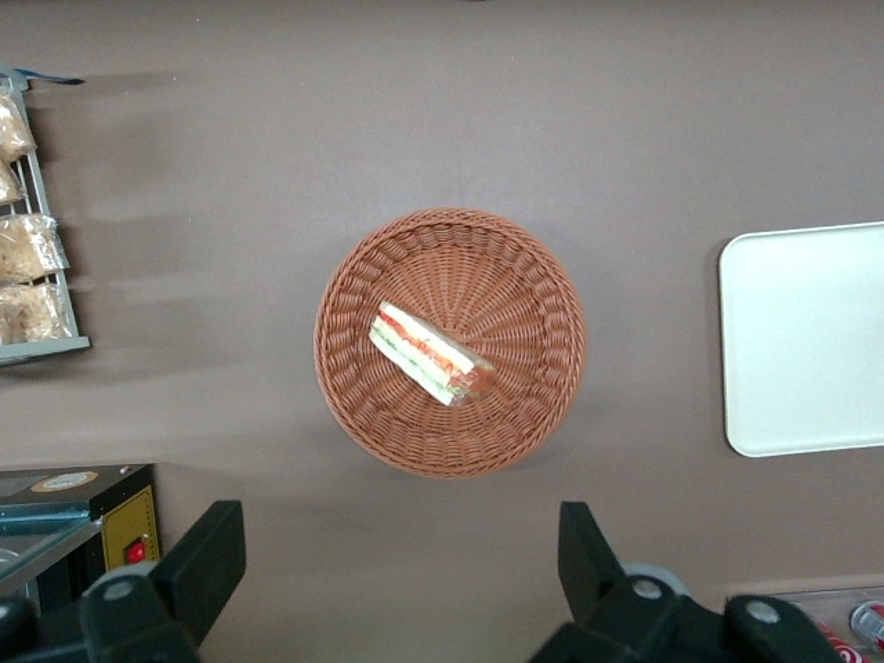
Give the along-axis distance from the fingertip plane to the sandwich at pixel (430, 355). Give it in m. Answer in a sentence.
In the gripper's forward direction, the gap from the tips to the sandwich at pixel (430, 355) measures 0.364 m.
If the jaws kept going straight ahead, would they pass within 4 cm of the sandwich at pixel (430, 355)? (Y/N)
Y
